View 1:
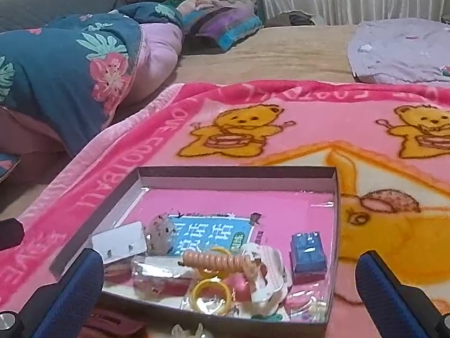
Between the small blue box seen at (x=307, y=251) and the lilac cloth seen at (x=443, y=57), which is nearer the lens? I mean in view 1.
small blue box
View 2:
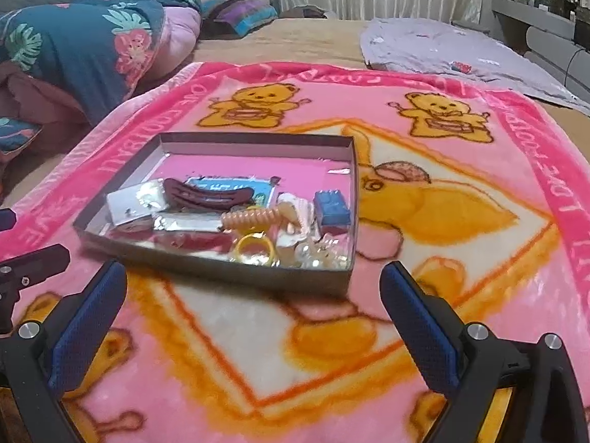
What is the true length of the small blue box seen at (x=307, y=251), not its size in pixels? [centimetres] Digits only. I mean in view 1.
5.1
